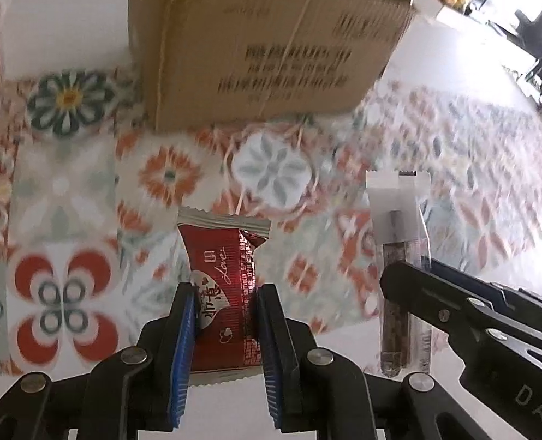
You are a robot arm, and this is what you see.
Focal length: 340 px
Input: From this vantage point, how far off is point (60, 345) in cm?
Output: It's 18.8 cm away.
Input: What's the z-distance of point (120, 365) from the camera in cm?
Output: 7.2 cm.
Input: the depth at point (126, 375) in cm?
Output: I'd estimate 6.9 cm.
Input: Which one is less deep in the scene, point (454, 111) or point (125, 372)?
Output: Point (125, 372) is the nearer one.
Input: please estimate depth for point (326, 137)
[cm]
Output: 34.5 cm.
